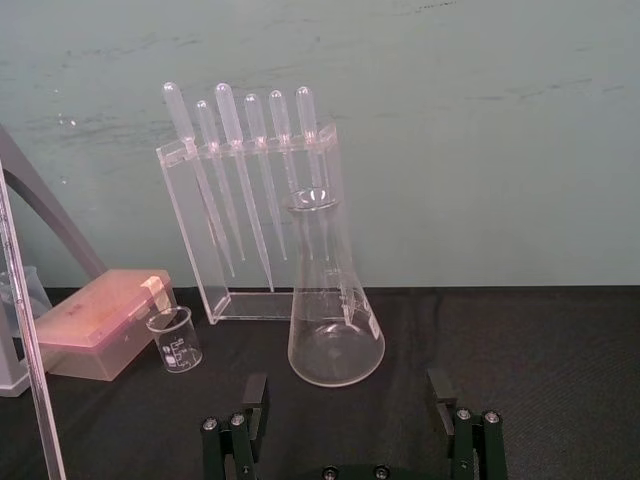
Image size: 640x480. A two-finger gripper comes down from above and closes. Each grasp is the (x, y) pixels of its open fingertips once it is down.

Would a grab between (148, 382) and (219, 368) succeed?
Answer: No

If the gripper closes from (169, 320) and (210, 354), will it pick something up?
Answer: Yes

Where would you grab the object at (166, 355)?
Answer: [[152, 345], [205, 341]]

